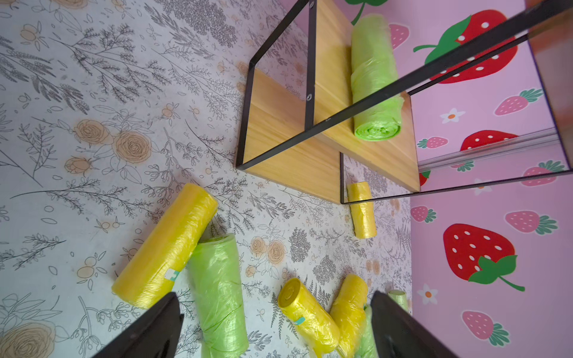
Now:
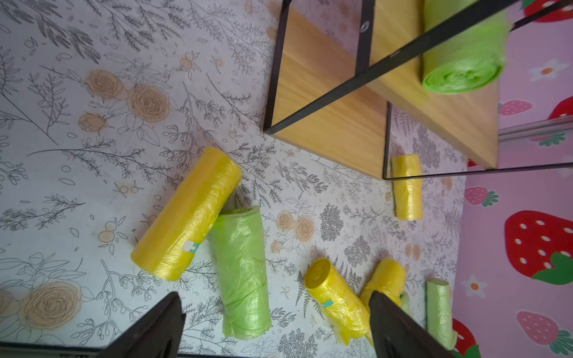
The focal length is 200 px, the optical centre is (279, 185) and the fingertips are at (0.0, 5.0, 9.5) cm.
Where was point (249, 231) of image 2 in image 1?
[226, 256]
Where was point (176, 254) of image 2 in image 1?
[158, 282]
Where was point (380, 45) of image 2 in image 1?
[320, 110]
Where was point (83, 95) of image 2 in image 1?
[71, 141]
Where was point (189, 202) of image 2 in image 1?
[170, 233]
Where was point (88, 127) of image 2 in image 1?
[74, 169]
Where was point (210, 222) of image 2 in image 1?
[190, 250]
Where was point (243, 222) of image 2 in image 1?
[220, 248]
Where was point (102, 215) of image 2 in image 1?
[83, 252]
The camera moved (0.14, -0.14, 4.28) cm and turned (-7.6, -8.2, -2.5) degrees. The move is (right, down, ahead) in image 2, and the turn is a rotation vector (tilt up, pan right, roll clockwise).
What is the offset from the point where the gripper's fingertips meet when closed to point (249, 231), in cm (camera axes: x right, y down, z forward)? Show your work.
Match in image 1: (226, 256)
Lens distortion: small
Corrected for the turn = (226, 256) rotated by (7.6, 8.2, 2.5) degrees = (255, 224)
Parallax in y = 224 - 231 = -7 px, too small to triangulate
Estimated depth ≈ 22.7 cm
Right of the camera ≈ -3.4 cm
Down from the camera ≈ 4.8 cm
From the fingertips = (right, down, depth) - fingertips = (-3.4, 4.8, 22.7) - (0.0, 5.0, 9.5) = (-3.4, -0.2, 13.2) cm
Between the fingers? no
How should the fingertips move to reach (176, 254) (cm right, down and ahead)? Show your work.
Match in image 1: (158, 282)
Lens distortion: small
Corrected for the turn = (158, 282) rotated by (7.6, 8.2, 2.5) degrees = (196, 242)
Parallax in x = 196 - 176 = 20 px
Pixels from centre = 196 - 279 = -83 px
Depth = (focal length · move right - pixels from centre · move ahead) / parallax = (200 · 0.14 - (-83) · 4.28) / 20 = (28 - (-355.24)) / 20 = 383.24 / 20 = 19.2 cm
Right of the camera ≈ -9.9 cm
Down from the camera ≈ 6.1 cm
From the fingertips = (right, down, depth) - fingertips = (-9.9, 6.1, 19.2) - (0.0, 5.0, 9.5) = (-9.9, 1.1, 9.7) cm
Between the fingers? no
